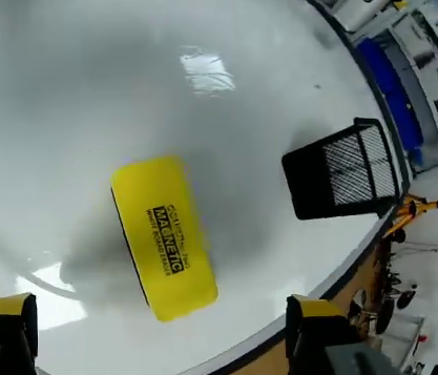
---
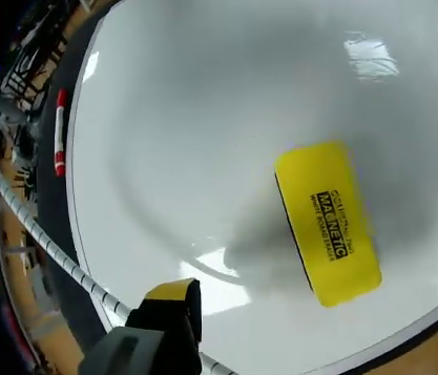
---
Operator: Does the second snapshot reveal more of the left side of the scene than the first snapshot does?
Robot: yes
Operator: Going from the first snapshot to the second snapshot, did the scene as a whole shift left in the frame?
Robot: no
